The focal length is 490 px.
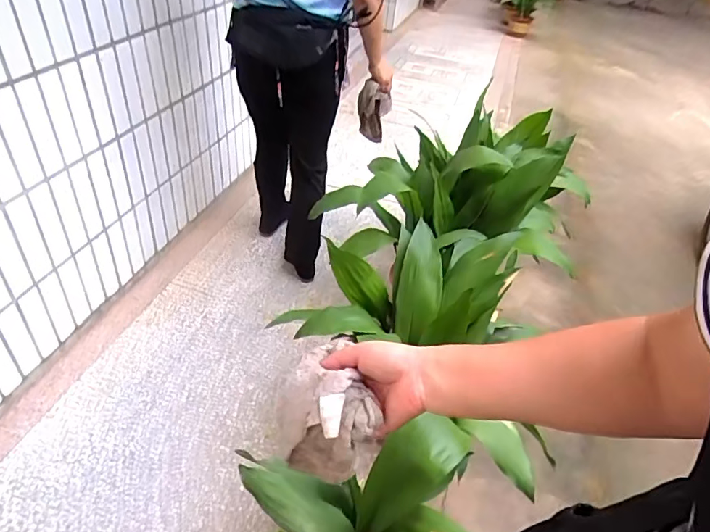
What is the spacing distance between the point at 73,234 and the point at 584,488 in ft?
5.163

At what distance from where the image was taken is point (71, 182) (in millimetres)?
1414

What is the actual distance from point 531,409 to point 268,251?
5.700 feet

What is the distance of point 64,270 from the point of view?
4.862 feet

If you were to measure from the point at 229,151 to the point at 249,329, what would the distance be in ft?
3.331

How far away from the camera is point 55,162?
133.6 cm

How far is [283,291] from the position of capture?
187.4 centimetres

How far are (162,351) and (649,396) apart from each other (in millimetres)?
1495

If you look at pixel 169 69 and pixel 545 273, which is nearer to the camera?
pixel 169 69

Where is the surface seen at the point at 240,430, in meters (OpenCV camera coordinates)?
(-0.324, 0.466, 1.394)

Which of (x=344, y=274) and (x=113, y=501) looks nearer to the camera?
(x=344, y=274)

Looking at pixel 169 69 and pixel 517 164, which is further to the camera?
pixel 169 69

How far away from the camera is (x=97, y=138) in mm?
1467

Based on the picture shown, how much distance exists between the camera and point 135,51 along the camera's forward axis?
5.025 feet

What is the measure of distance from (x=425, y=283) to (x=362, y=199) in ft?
1.201

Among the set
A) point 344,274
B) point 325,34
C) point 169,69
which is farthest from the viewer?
point 169,69

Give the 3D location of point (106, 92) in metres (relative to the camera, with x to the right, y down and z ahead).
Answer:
(-0.734, -0.514, 1.461)

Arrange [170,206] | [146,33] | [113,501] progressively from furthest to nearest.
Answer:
[170,206], [146,33], [113,501]

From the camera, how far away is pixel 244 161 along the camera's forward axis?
255.9 centimetres

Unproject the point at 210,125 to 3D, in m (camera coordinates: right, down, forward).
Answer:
(-0.609, -0.592, 2.081)

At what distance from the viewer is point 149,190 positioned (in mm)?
1780

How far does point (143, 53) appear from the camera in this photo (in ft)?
5.140

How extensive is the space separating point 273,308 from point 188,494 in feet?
2.380
